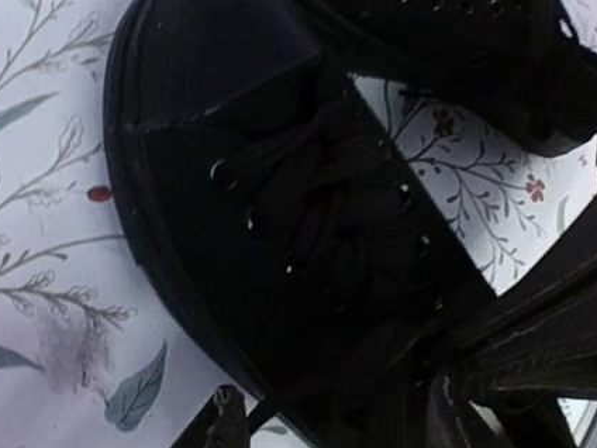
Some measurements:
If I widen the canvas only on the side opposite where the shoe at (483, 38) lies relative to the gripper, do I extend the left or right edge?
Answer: left
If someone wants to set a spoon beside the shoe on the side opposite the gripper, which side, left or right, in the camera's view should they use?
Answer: right
